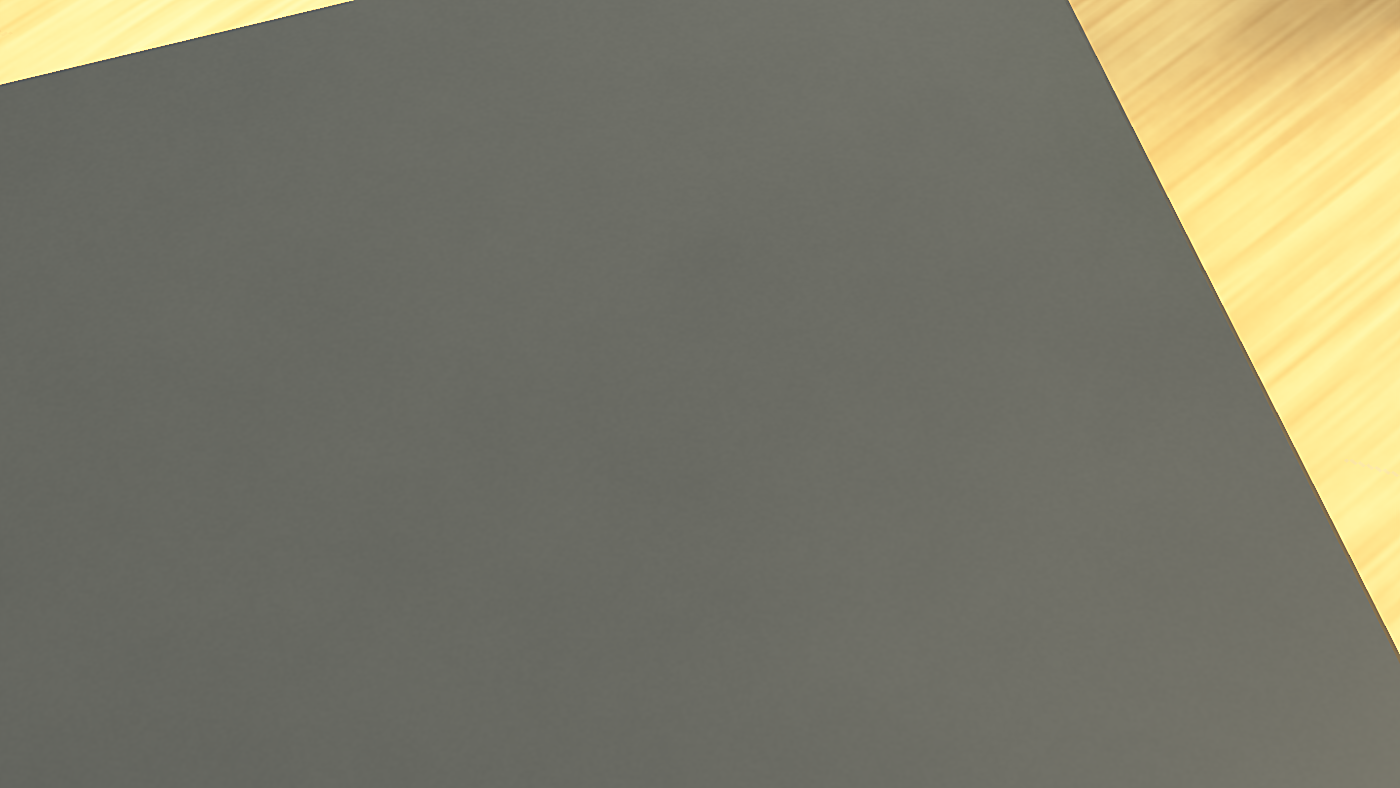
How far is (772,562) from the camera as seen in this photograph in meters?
0.350

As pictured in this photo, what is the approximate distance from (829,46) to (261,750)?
119mm

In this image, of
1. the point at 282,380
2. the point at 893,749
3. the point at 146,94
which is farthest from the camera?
the point at 146,94

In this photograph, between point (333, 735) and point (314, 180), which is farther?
point (314, 180)

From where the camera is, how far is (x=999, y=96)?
1.280 feet

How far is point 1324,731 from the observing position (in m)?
0.335

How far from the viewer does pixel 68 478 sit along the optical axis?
0.361 meters

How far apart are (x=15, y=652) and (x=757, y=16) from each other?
125 millimetres

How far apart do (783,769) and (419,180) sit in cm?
9.4

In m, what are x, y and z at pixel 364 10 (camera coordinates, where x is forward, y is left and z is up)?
(0.403, 0.043, 0.049)

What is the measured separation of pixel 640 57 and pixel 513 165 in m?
0.023

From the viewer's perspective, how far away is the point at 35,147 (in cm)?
39.1

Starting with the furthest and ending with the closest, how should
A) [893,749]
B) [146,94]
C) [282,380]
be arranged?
1. [146,94]
2. [282,380]
3. [893,749]

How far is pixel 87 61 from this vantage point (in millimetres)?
445

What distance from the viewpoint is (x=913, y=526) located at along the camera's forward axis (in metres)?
0.352

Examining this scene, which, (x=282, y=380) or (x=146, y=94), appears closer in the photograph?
(x=282, y=380)

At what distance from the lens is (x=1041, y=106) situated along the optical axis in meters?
0.389

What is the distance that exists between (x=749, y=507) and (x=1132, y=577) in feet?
0.143

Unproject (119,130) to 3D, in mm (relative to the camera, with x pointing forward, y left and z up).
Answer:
(392, 73, 33)

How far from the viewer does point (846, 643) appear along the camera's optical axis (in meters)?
0.344

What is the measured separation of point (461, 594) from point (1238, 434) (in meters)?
0.090

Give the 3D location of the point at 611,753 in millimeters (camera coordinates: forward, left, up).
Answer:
(336, 9, -38)
